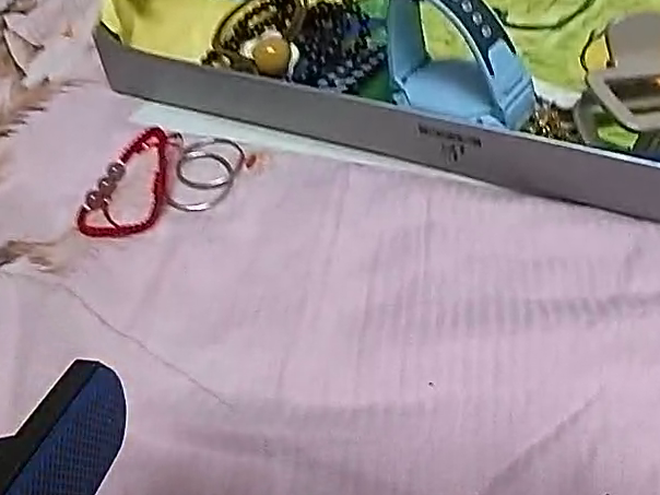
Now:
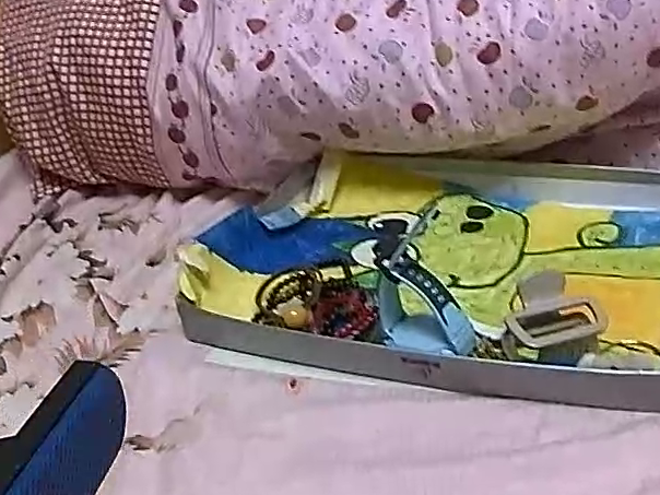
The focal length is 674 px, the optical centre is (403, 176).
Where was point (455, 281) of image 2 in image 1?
[501, 15]
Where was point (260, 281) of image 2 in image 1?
[224, 7]
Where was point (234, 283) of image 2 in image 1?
[185, 10]
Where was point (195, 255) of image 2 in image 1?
out of view
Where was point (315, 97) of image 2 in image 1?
out of view
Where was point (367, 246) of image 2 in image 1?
out of view
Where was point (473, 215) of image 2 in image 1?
out of view
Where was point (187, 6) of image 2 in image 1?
out of view
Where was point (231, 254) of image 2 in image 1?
out of view
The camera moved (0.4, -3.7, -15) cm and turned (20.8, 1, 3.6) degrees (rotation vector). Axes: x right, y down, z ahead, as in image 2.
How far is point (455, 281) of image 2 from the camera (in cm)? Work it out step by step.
Match in image 1: (501, 15)
Lens distortion: small
Corrected for the turn = (501, 15) rotated by (-20.8, -1, -3.6) degrees = (485, 258)
Disparity in x = 485 - 455 = 30 px
Pixels from centre = 485 - 403 = 82 px
Depth = (focal length * move right - pixels from centre * move ahead) / disparity = (674 * 0.4 - 82 * (-15)) / 30 = (269.6 - (-1230)) / 30 = 1499.6 / 30 = 50.0 cm
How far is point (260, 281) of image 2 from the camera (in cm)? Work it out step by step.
Match in image 1: (224, 7)
Lens distortion: too large to triangulate
Estimated depth ≈ 51.3 cm
